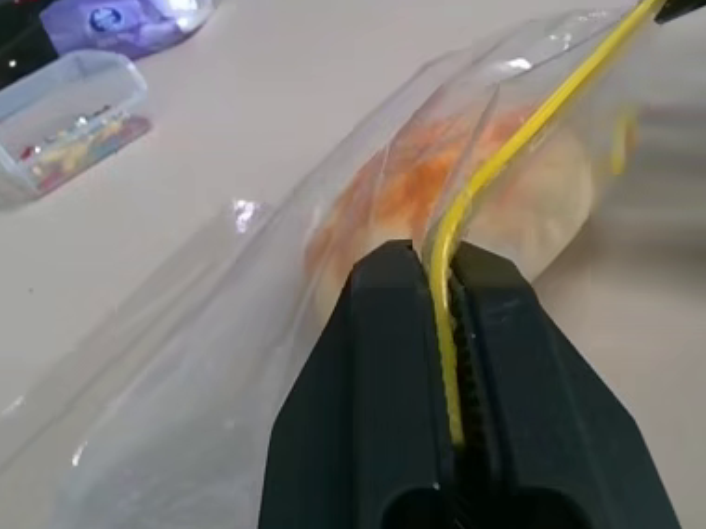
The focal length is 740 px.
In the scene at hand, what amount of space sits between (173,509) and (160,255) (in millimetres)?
140

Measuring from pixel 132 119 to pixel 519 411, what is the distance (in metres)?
0.433

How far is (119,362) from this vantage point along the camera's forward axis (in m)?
0.263

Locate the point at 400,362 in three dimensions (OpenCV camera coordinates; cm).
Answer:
(0.4, 0.9, 6.9)

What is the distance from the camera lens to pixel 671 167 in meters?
0.239

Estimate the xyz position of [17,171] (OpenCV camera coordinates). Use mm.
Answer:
(-197, -55, 428)

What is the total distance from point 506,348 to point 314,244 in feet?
0.465

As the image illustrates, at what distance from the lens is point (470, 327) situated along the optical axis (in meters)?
0.075

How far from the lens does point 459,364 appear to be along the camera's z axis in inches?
2.90

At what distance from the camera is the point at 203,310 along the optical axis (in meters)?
0.269

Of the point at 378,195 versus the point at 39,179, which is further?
the point at 39,179

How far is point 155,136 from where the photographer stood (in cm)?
44.1

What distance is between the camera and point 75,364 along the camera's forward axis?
0.892 ft

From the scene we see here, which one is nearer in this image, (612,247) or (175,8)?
(612,247)

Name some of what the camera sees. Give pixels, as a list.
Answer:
- clear plastic bag (270,292)

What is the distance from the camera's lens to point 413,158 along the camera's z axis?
0.196 meters
